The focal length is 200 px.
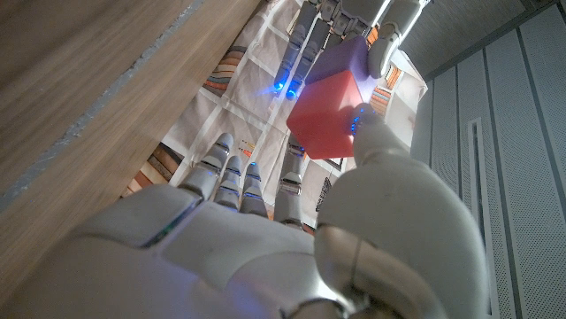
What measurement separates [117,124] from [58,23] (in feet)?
0.512

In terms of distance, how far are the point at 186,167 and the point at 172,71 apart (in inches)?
8.71

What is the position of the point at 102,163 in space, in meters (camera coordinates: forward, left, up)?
(0.296, 0.276, 0.004)

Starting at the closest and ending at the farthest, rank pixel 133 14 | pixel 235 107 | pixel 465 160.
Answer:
1. pixel 133 14
2. pixel 235 107
3. pixel 465 160

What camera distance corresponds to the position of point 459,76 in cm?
168.7

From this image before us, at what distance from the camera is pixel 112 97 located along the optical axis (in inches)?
9.68

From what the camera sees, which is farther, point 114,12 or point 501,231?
point 501,231

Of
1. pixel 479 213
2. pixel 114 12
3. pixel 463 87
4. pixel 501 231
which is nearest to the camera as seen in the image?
pixel 114 12

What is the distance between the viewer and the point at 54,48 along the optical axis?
156 millimetres

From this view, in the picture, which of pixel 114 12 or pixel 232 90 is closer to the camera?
pixel 114 12

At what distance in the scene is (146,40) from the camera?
0.818 feet

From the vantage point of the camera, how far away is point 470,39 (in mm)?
1603

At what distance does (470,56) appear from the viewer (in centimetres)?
167.1

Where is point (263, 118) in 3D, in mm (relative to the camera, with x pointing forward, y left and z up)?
(608, 70, 137)

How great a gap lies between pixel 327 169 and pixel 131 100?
0.539 meters

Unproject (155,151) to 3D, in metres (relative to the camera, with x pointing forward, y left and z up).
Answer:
(0.478, 0.317, 0.032)

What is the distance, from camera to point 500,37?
1507mm

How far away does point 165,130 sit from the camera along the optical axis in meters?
0.476

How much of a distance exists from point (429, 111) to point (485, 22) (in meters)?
0.649

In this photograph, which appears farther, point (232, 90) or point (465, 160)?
point (465, 160)

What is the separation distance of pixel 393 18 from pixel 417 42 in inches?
84.44

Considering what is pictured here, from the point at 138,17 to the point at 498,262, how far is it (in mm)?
1598

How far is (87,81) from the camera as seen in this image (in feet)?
0.657
